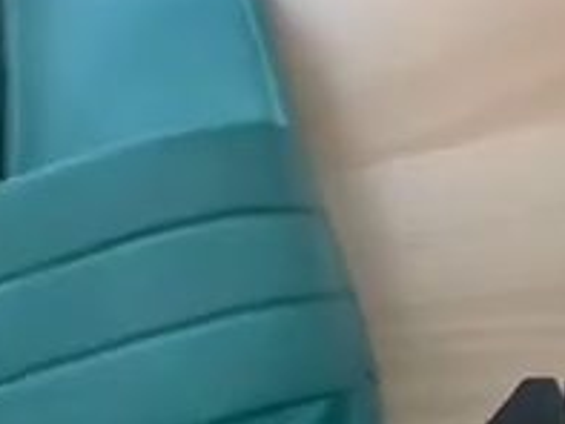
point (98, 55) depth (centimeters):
31.7
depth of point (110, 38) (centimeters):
31.8
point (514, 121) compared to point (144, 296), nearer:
point (144, 296)
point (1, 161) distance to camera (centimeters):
32.2
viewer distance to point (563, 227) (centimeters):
26.4
